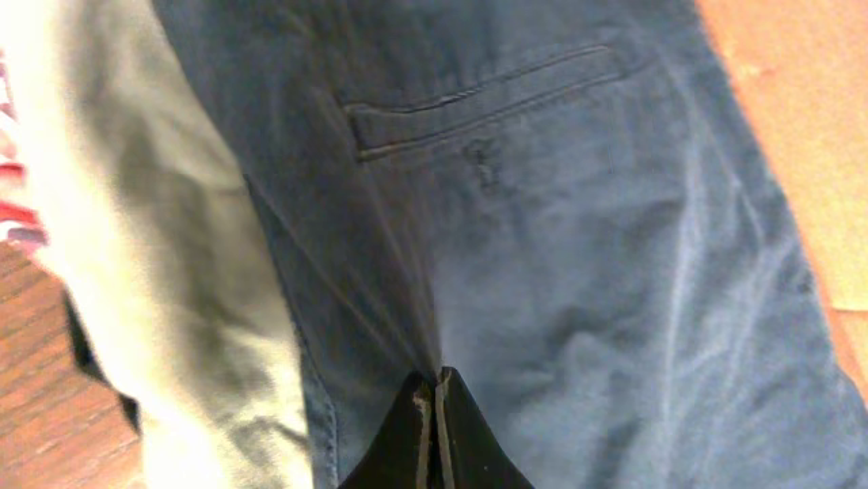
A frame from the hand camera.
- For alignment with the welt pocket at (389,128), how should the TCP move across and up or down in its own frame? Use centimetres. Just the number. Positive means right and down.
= -1.4, -4.4
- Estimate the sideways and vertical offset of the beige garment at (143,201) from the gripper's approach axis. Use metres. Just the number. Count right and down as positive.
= -0.088, -0.027
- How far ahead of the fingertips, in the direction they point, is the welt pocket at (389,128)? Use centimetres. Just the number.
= 8.3
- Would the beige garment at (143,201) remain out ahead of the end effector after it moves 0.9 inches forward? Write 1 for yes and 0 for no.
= 1
